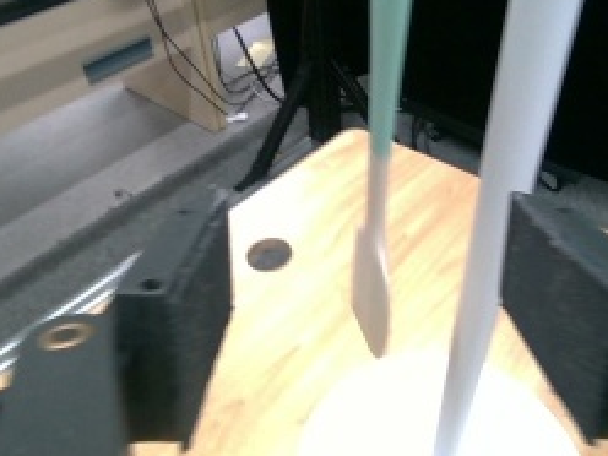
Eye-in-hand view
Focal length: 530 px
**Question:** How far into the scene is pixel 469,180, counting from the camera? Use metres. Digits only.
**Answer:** 0.632

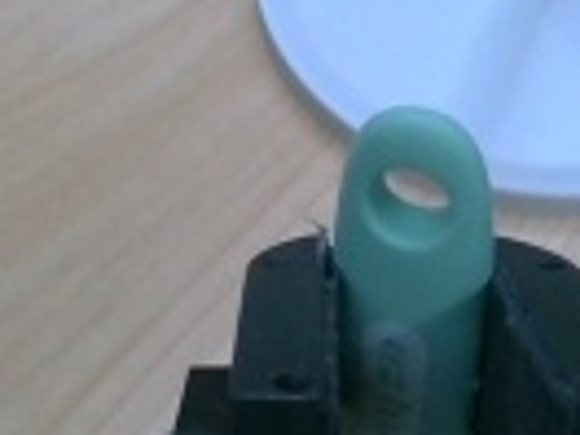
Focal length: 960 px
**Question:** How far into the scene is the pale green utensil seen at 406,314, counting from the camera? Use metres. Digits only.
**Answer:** 0.096

